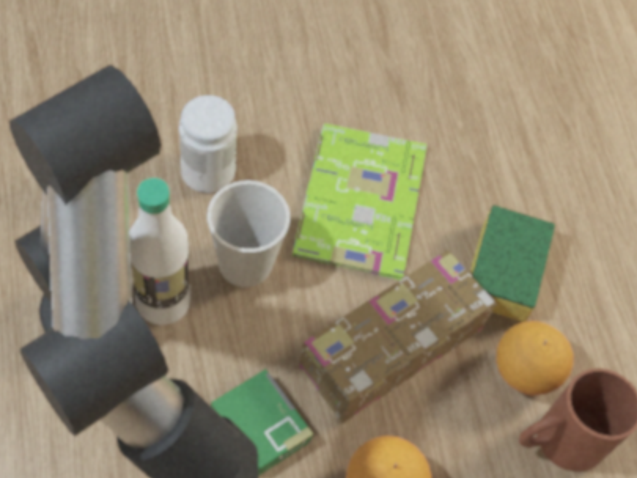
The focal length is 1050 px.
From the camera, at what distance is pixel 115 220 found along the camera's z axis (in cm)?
70.5

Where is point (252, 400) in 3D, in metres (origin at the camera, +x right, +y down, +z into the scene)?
(-0.068, 0.165, 1.083)

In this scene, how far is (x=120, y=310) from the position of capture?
0.714m

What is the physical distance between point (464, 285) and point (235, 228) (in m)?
0.256

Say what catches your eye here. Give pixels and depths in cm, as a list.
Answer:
- sponge (511, 260): 117.7 cm
- bottle (159, 257): 101.6 cm
- jar (208, 143): 114.0 cm
- book (360, 202): 123.2 cm

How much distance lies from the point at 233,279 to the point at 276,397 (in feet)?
0.485

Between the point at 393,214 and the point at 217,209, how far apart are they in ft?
0.725

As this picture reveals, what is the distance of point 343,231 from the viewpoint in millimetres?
1211

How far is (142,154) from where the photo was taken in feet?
2.328

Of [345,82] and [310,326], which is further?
[345,82]

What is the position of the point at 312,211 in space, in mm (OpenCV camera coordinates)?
(-8, -32, 1220)

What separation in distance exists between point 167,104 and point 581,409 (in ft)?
1.937

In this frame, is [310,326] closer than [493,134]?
Yes

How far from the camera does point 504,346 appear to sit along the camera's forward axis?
1.114 meters

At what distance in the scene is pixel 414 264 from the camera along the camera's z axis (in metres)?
1.209

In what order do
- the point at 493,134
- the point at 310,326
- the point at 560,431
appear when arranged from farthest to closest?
the point at 493,134 → the point at 310,326 → the point at 560,431

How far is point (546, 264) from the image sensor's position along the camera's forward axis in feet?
4.019

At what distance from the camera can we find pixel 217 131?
113.6 centimetres
